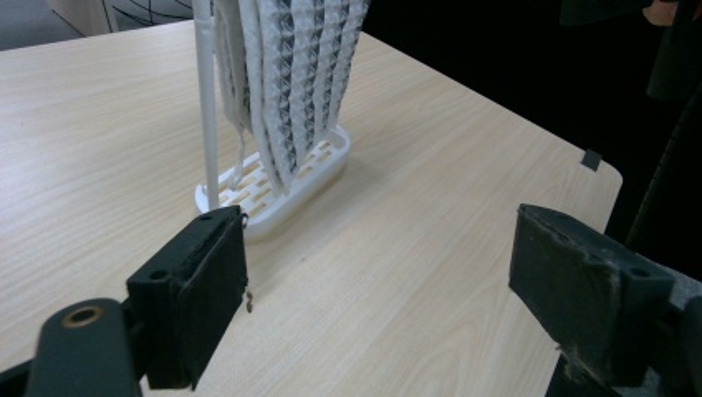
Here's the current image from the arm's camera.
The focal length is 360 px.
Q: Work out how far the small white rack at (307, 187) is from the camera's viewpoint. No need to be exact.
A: about 31 centimeters
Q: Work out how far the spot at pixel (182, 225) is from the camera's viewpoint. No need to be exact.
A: about 28 centimeters
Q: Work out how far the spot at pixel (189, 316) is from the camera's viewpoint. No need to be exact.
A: about 7 centimeters
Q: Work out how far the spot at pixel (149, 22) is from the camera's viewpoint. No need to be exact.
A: about 173 centimeters
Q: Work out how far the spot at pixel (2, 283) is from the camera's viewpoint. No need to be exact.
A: about 22 centimeters
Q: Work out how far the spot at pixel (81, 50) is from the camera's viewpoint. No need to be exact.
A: about 42 centimeters
